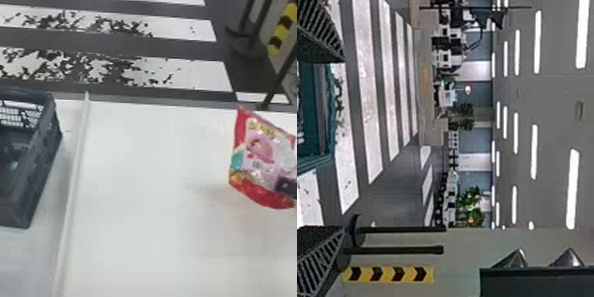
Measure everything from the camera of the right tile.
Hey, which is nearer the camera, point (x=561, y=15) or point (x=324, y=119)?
point (x=324, y=119)

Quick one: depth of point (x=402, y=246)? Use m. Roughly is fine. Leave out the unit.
2.9

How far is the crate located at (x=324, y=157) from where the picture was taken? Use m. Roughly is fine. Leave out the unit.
0.4

